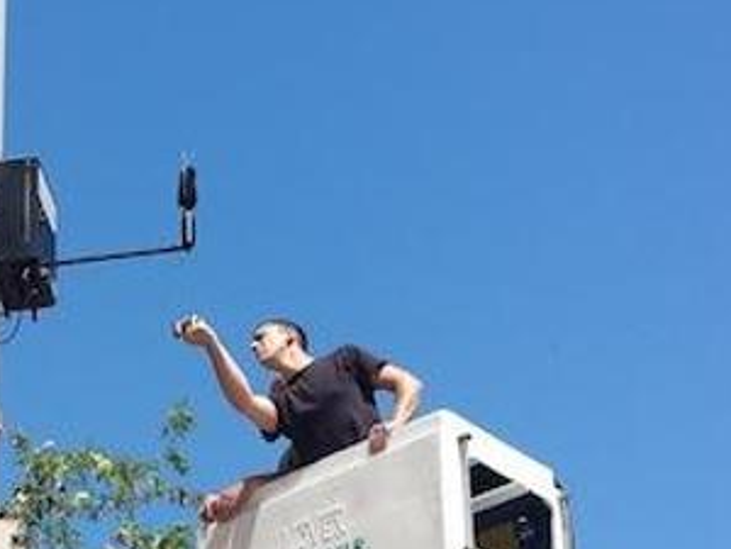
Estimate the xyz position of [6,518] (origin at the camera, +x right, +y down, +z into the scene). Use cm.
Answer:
(-425, 288, 2428)

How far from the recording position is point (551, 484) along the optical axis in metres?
6.93

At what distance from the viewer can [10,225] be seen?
806 centimetres

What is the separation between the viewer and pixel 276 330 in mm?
7701

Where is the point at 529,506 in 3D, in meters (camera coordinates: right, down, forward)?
(0.54, 0.76, 6.83)

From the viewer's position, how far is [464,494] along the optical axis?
6433 mm

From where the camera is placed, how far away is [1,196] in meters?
8.13

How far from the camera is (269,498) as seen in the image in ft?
23.1

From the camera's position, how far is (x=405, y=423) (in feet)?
22.5

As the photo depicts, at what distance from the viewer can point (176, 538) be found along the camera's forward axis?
881 inches

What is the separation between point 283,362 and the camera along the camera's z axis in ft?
24.9
